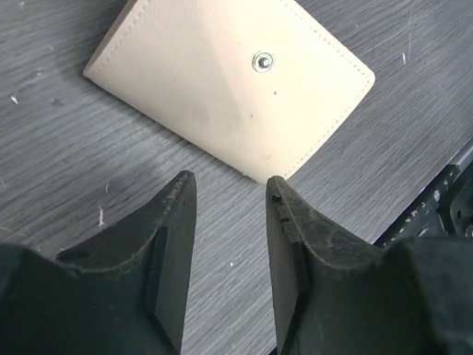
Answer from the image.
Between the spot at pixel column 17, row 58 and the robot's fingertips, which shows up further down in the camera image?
In the camera image, the robot's fingertips appear further down.
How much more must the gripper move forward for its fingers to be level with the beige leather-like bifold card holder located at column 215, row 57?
That'd be 1.3 in.
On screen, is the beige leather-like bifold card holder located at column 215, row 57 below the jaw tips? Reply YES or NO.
NO.
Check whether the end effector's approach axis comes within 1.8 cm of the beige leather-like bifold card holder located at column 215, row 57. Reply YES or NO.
NO.
